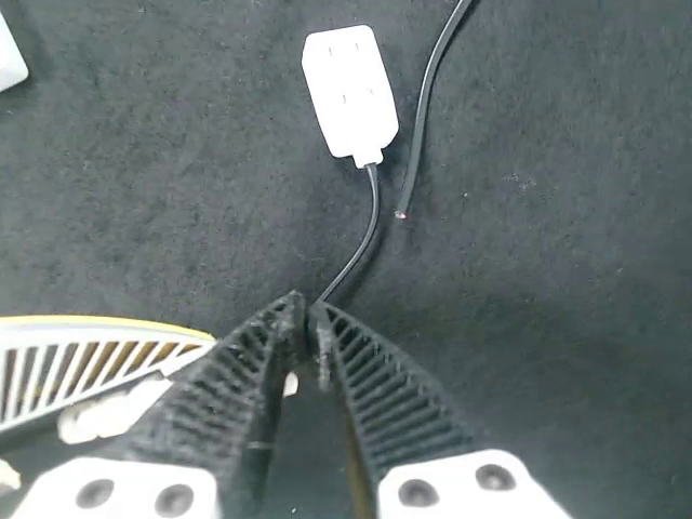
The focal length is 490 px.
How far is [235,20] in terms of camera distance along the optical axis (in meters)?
0.217

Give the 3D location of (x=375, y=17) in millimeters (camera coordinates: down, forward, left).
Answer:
(-102, 215, -16)

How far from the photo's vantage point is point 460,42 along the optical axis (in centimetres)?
21.4

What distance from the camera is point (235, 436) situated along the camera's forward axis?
8.4 centimetres

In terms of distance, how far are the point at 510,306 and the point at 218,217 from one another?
0.132 metres

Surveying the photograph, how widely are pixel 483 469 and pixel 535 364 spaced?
0.483 ft

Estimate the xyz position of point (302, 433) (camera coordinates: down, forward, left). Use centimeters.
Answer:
(7.8, 21.3, 1.6)

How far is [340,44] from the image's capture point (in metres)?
0.192

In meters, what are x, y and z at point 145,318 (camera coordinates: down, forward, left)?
(0.029, 0.216, 0.085)

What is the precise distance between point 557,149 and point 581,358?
0.090 metres

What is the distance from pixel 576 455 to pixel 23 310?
0.249 m

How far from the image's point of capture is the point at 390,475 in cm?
7.5

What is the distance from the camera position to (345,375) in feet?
0.339

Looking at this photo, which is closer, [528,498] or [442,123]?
[528,498]

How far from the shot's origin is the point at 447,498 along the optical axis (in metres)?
0.073

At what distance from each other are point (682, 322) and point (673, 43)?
0.120m

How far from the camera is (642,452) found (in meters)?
0.209

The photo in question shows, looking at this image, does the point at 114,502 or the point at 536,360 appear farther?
the point at 536,360

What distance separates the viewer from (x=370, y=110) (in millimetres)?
195

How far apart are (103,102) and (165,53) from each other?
35 mm

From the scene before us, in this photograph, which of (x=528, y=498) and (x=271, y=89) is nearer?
(x=528, y=498)
